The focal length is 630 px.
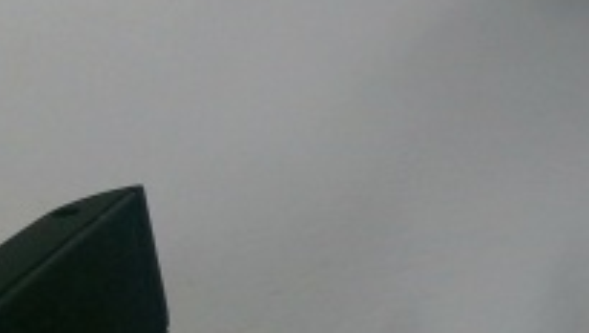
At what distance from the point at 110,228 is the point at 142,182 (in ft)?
0.35

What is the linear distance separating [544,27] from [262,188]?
4.58 inches

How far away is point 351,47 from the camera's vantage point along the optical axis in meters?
0.22

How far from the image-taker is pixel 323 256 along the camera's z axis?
0.16 meters

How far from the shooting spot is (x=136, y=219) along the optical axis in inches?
3.67

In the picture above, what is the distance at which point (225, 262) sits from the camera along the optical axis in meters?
0.17

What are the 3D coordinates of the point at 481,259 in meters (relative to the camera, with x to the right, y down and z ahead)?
(0.047, 0.024, 0.152)

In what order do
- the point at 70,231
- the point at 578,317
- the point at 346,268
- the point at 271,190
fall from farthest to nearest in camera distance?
1. the point at 271,190
2. the point at 346,268
3. the point at 578,317
4. the point at 70,231

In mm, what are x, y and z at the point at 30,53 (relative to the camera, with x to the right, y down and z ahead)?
(-92, -39, 249)

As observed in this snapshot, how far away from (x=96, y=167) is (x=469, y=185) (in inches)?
4.34

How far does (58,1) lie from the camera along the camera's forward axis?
271mm

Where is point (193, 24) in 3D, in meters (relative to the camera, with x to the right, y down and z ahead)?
(-0.035, -0.051, 0.246)

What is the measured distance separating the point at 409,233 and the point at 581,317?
0.05m

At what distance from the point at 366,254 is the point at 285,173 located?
0.04 metres

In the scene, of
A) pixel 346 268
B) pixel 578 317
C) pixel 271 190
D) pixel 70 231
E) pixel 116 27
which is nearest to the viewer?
pixel 70 231

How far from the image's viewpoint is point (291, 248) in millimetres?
166

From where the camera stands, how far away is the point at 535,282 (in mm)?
144

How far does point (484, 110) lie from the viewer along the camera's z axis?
19.0 centimetres

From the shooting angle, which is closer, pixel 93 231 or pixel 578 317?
pixel 93 231

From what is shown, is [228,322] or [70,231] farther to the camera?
[228,322]

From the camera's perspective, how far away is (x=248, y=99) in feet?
0.69

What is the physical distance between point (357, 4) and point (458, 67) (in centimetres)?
5.3

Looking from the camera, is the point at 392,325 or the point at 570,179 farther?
the point at 570,179
